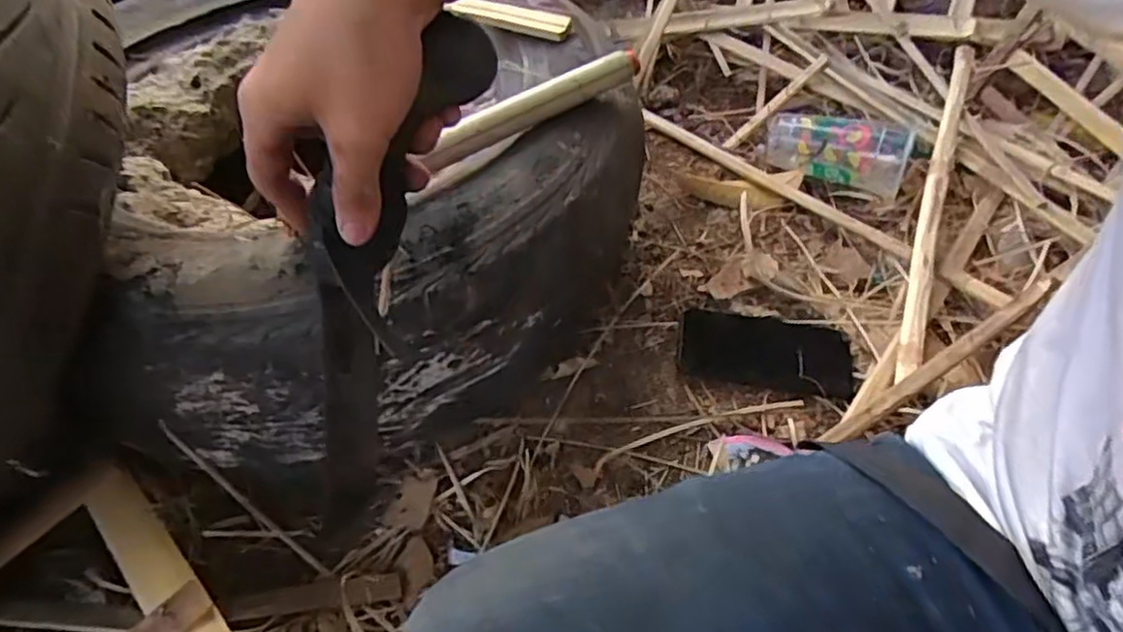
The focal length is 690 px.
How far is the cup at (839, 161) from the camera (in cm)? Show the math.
Edge pixels: (767, 128), (906, 167)
Physical size ~ 16.7 cm
Size in the image = sqrt((906 - 767)**2 + (167 - 128)**2) = 144 px
Depth = focal length * physical size / size in the image = 690 * 16.7 / 144 = 80.0 cm
